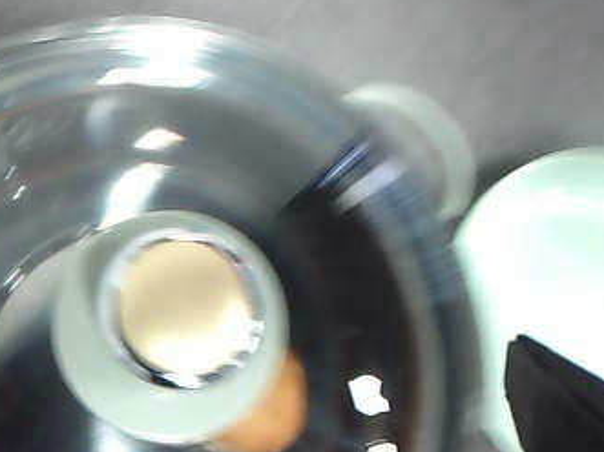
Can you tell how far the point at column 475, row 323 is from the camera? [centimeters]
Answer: The camera is 32.6 centimeters from the point at column 475, row 323.
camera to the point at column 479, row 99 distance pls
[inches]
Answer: Close to 20.7 inches.
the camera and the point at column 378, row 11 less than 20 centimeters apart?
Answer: no
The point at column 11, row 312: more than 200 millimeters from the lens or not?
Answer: yes
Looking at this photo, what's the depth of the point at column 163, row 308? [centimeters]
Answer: Looks like 23.6 centimeters.
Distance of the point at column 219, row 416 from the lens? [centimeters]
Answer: I'd say 25.7 centimeters.
